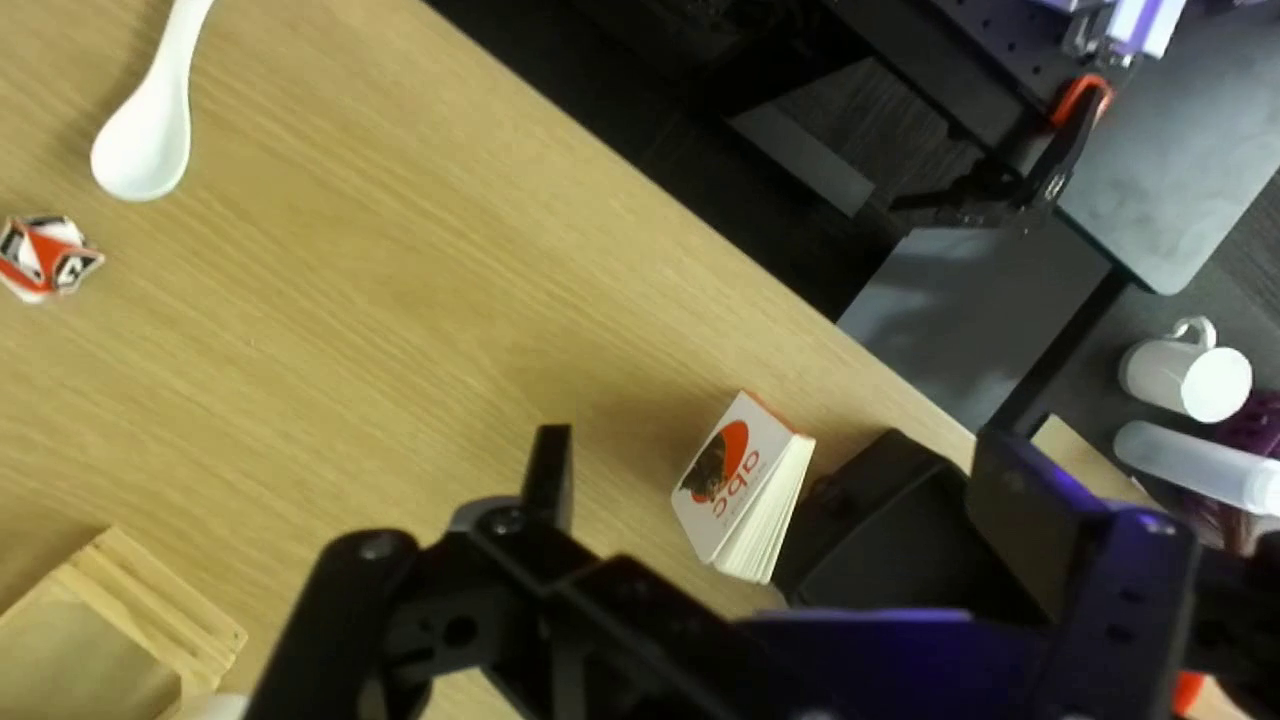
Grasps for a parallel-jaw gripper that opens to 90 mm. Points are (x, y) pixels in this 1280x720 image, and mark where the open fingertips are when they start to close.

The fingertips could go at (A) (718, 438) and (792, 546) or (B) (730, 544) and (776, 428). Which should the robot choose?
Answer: A

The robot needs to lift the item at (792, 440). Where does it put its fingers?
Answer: [[670, 513], [795, 526]]

